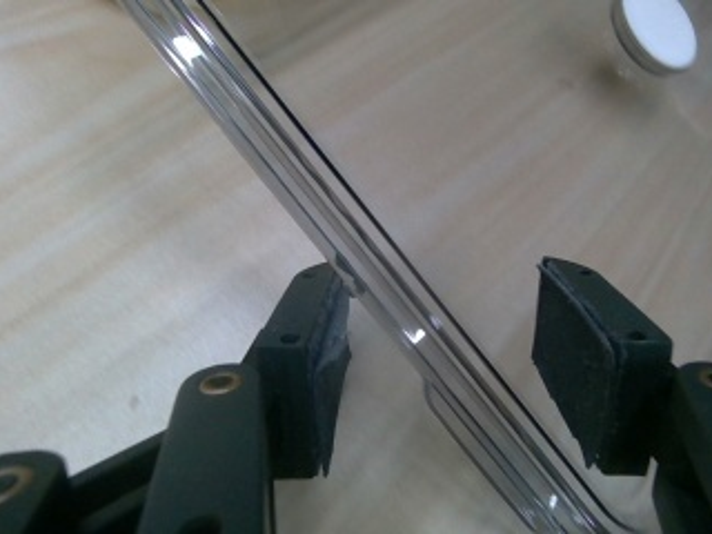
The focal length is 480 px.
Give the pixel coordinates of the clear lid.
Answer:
(546,143)

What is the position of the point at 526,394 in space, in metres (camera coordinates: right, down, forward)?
(0.038, 0.029, 0.106)

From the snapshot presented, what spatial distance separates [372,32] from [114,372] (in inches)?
5.27

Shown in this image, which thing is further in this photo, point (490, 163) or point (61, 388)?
point (490, 163)

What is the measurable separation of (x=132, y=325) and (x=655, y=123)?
19.1 cm

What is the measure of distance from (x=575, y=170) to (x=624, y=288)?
0.144 feet

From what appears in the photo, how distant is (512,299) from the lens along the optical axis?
0.134 m

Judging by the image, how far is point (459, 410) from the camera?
9.8cm

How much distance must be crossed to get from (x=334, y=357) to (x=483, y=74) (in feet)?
0.425

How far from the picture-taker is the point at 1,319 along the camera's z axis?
0.110m

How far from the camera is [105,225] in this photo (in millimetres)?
123

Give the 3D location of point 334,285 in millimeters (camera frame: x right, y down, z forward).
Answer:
(-4, 4, 93)

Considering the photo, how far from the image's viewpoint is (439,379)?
10.1 centimetres

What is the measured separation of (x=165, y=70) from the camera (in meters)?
0.139

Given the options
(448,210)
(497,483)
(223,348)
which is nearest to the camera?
(497,483)

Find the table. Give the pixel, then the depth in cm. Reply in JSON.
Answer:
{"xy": [58, 201], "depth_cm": 12.3}

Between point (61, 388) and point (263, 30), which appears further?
point (263, 30)

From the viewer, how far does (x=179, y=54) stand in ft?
0.440

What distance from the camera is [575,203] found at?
0.501 feet
